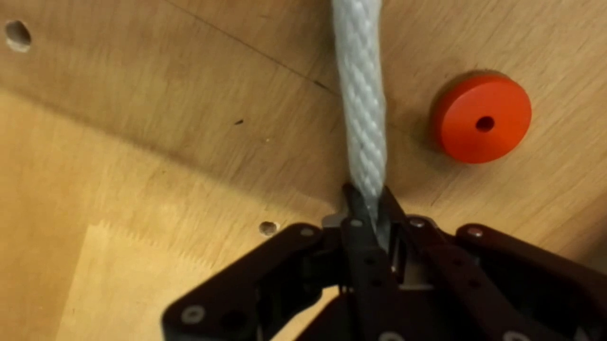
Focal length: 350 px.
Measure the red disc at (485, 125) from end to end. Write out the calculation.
Real size ≈ 3.8 cm
Endpoints: (463, 80), (501, 156)
Size in the image = √((501 - 463)² + (156 - 80)²) = 85 px
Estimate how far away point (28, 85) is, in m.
0.148
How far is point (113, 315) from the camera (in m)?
0.226
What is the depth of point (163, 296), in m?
0.215
